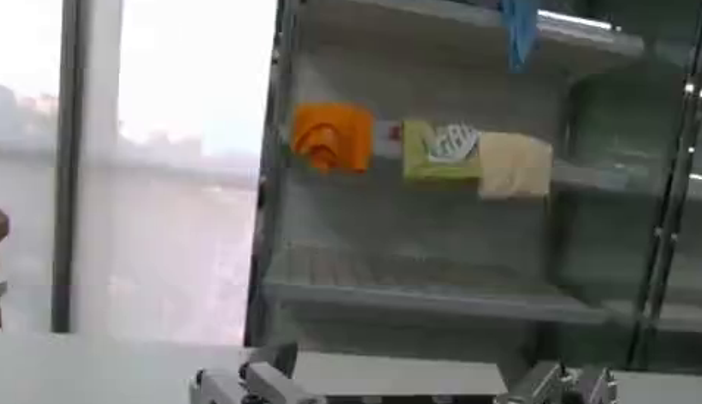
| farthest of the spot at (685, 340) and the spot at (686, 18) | The spot at (685, 340) |
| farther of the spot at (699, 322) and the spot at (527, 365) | The spot at (527, 365) |
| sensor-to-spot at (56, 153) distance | 1.68 metres |
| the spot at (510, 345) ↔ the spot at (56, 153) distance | 1.67 metres |
